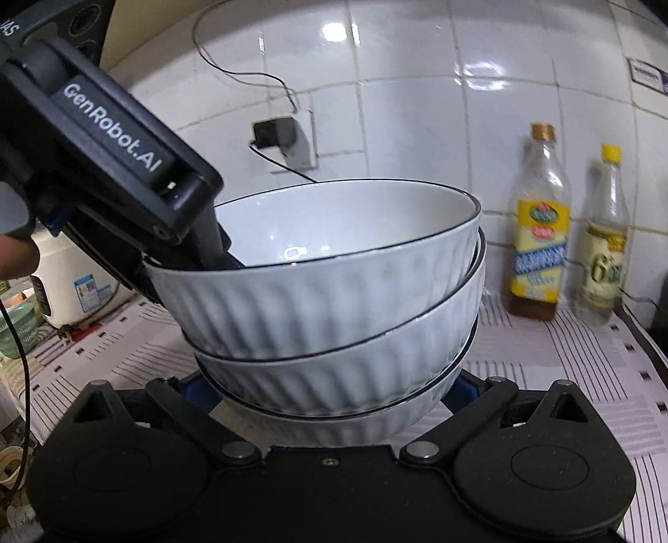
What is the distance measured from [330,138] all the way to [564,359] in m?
0.438

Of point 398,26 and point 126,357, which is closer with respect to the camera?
point 398,26

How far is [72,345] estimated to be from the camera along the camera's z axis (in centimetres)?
41.4

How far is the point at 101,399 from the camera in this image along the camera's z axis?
0.066 meters

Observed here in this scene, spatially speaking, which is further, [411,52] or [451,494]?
[411,52]

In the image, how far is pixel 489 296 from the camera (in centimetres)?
44.1

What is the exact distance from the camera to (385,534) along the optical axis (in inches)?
1.43

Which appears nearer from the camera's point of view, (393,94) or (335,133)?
(393,94)

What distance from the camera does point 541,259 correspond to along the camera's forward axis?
13.10 inches

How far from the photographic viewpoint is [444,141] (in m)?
0.383

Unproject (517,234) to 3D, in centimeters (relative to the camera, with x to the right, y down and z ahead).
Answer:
(23.9, -7.1, 35.0)

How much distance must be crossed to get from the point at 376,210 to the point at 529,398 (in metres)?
0.106

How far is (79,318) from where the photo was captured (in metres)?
0.460

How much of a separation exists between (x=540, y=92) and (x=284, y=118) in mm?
373

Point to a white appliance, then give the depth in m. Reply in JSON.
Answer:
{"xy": [75, 287], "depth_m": 0.445}

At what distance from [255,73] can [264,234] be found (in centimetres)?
42.9

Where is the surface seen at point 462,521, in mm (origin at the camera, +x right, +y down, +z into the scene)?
(21, 37, 36)

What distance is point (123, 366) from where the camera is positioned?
1.206ft
